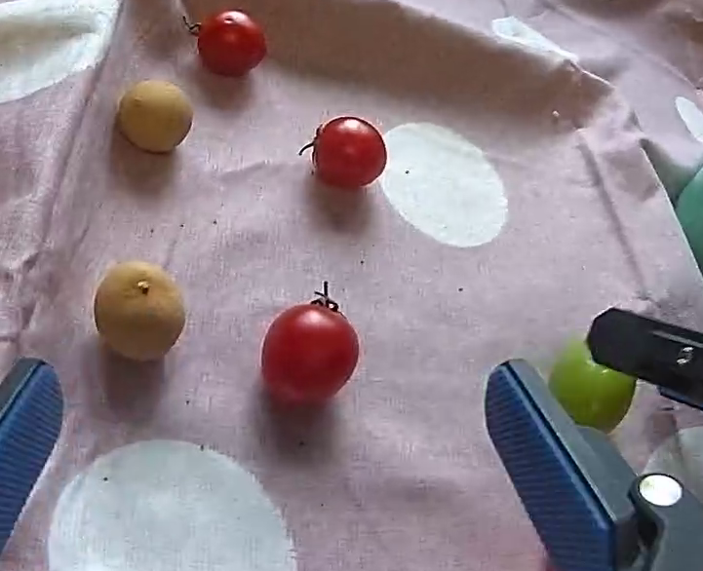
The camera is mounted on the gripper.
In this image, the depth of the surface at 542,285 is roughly 25 cm.
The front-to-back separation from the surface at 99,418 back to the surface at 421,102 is 13 cm.
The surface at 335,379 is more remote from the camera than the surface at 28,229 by 3 cm.
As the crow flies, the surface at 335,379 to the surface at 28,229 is 9 cm.
